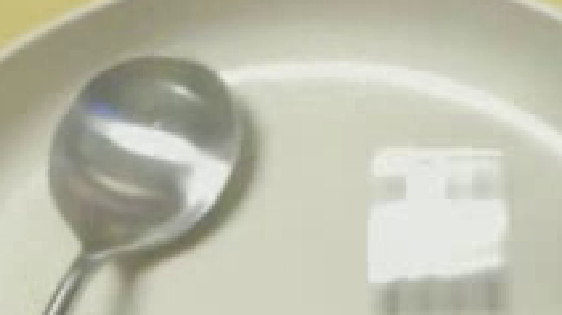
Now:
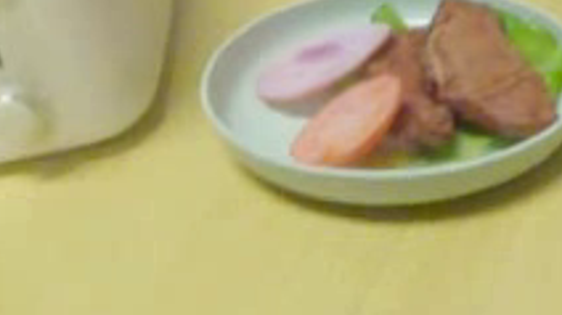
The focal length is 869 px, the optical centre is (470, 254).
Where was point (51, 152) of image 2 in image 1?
out of view
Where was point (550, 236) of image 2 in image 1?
out of view
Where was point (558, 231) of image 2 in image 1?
out of view
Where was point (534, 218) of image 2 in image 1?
out of view
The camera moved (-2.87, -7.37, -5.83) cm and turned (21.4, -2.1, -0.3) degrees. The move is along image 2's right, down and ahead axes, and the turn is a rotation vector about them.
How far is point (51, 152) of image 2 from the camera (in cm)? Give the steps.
Same point in image 1: out of view, so can't triangulate
Depth ~ 45.9 cm
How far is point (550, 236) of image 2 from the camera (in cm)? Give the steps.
Same point in image 1: out of view, so can't triangulate
Depth ~ 40.1 cm
